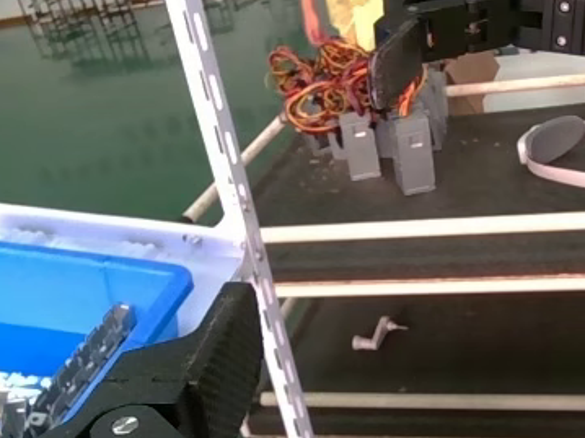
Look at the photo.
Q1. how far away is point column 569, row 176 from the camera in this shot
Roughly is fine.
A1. 1.2 metres

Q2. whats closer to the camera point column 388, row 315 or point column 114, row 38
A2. point column 388, row 315

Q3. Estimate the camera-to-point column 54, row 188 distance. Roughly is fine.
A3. 3.6 metres

